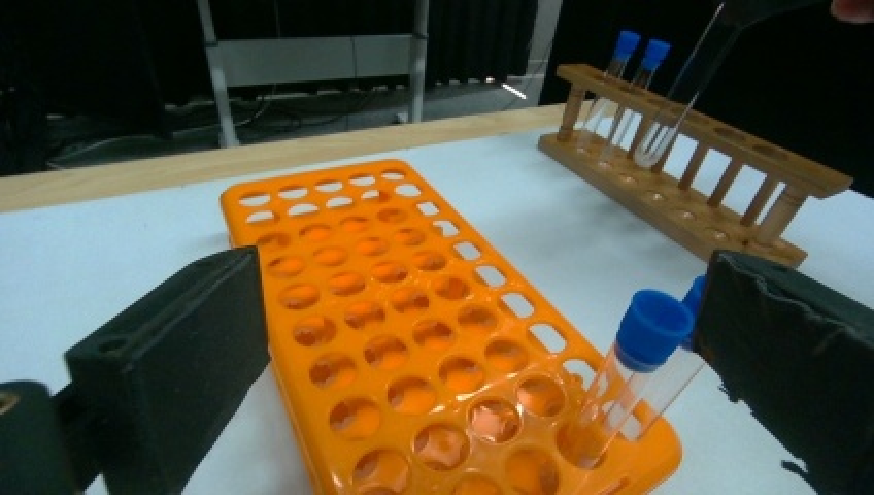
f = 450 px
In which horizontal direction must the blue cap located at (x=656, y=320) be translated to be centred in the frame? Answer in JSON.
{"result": "left"}
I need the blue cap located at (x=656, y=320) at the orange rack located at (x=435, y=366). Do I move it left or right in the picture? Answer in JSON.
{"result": "left"}
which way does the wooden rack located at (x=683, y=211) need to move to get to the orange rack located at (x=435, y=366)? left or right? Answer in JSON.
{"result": "left"}
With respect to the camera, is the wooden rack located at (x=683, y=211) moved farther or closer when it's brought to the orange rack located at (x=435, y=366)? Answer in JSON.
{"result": "closer"}
